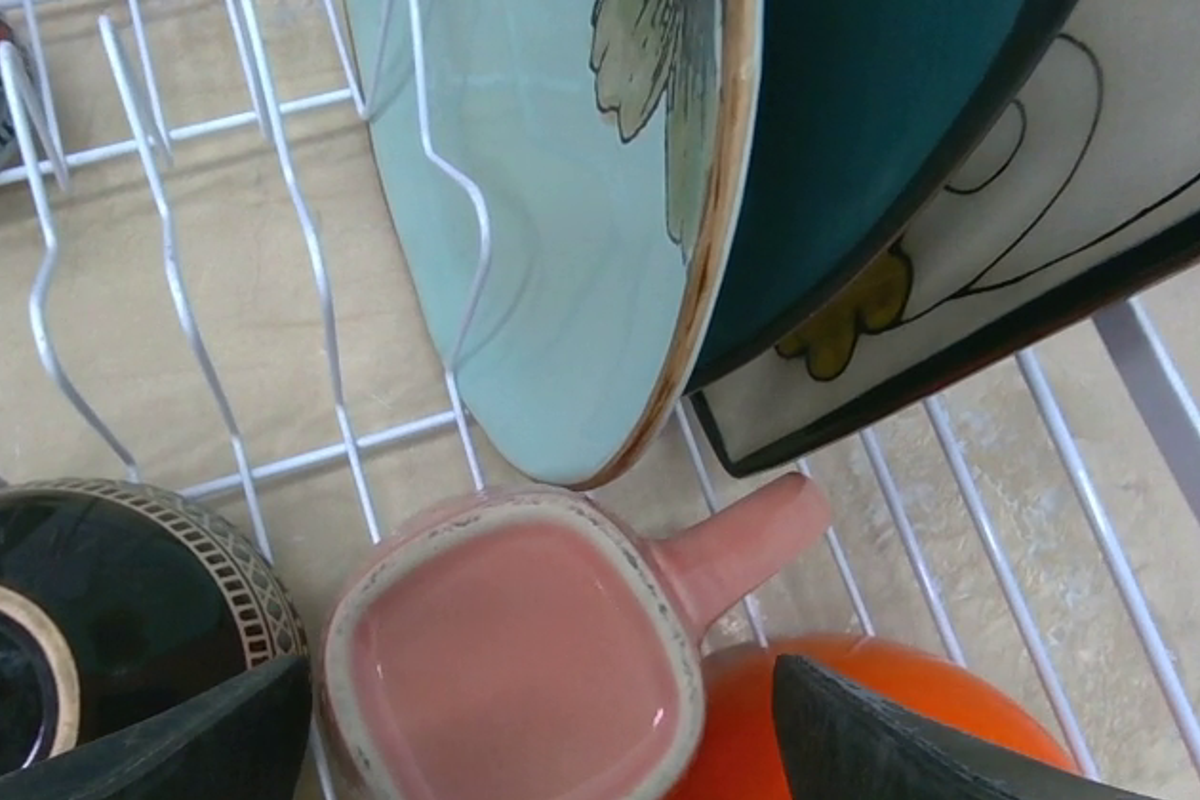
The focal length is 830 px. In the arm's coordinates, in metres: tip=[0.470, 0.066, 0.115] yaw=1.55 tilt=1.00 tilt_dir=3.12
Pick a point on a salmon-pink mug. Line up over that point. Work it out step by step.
Salmon-pink mug: pixel (511, 694)
Going straight down, the gripper lands at: (538, 671)
Offset right in the image ≈ -0.004 m
Offset up in the image ≈ -0.004 m
Image right, in the arm's axes = (cos(yaw), sin(yaw)) = (cos(1.55), sin(1.55)) = (0.021, 1.000)
Image up, in the arm's axes = (-sin(yaw), cos(yaw)) = (-1.000, 0.021)
Move = offset right * image right + offset up * image up = -0.004 * (0.021, 1.000) + (-0.004) * (-1.000, 0.021) = (0.004, -0.004) m
New position = tip + move = (0.470, 0.066) + (0.004, -0.004) = (0.474, 0.062) m
Length of the move = sqrt(0.004^2 + (-0.004)^2) = 0.006 m
Lined up before moving (within 0.02 m)? 0.006 < 0.02, so yes
